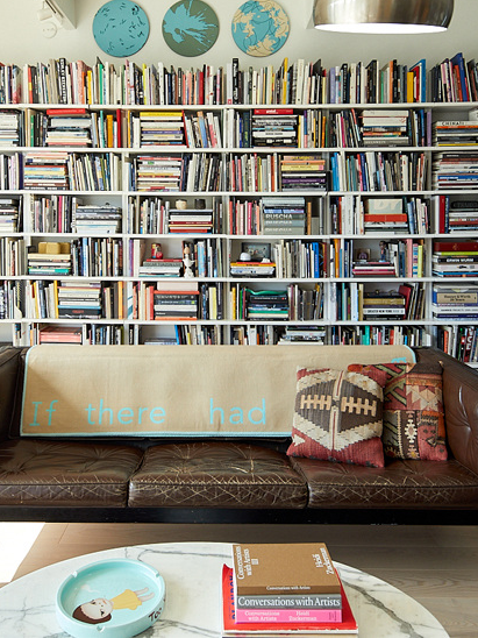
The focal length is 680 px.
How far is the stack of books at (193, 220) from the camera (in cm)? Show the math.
Edge pixels: (168, 221), (212, 220)
Real size ≈ 31.2 cm
Size in the image = √((212 - 168)² + (221 - 220)²) = 44 px
Distance from the camera = focal length · real size / size in the image = 680 · 31.2 / 44 = 482.2 cm
